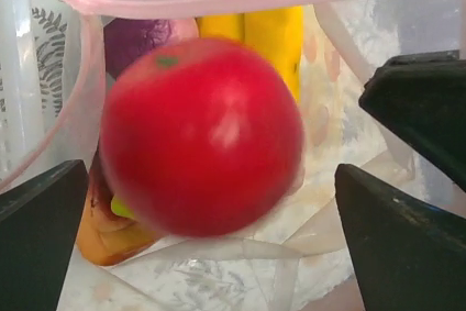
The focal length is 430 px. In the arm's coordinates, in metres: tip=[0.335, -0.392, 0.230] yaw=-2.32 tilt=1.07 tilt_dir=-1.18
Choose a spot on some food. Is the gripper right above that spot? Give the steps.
Food: pixel (201, 137)
Going straight down, the gripper lands at: (195, 171)
Gap right in the picture: about 0.001 m
Gap up in the picture: about 0.012 m
Picture right, in the arm's axes = (cos(yaw), sin(yaw)) = (cos(-2.32), sin(-2.32)) = (-0.681, -0.732)
Picture up, in the arm's axes = (-sin(yaw), cos(yaw)) = (0.732, -0.681)
Move = gap right * picture right + gap up * picture up = 0.001 * (-0.681, -0.732) + 0.012 * (0.732, -0.681) = (0.008, -0.009) m
Target = tip + move = (0.335, -0.392) + (0.008, -0.009) = (0.343, -0.401) m
Length of the move = sqrt(0.008^2 + (-0.009)^2) = 0.012 m
Lined up (within 0.02 m)? 0.012 < 0.02, so yes
